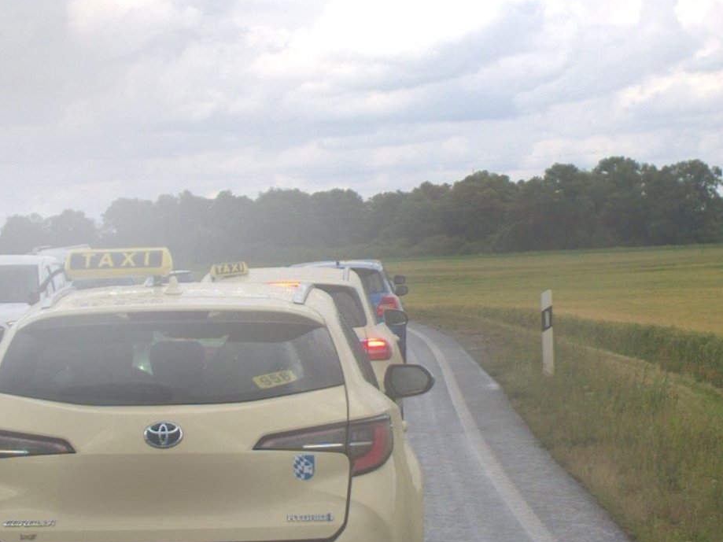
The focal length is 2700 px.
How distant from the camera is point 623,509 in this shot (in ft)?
53.3

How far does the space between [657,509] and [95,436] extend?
731 centimetres

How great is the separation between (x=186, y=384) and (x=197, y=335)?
17.7 inches

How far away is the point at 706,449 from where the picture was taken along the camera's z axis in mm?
19465

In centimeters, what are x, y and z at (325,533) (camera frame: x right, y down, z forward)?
(-12, 85, 877)

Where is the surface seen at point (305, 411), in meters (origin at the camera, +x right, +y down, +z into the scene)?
(-0.18, 0.46, 8.81)

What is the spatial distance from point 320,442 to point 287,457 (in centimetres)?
12

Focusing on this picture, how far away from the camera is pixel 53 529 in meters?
8.78

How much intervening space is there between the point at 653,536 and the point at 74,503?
21.5ft

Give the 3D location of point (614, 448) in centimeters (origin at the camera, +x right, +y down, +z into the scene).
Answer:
(192, 134, 2047)

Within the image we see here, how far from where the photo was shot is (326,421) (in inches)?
350

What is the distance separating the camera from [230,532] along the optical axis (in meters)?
8.73

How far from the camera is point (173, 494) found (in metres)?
8.82

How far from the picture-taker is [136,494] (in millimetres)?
8828

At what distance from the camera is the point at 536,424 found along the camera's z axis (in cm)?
2401

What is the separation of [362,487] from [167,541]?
2.16 feet

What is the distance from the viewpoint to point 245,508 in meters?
8.77

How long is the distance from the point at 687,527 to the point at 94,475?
6.85 m
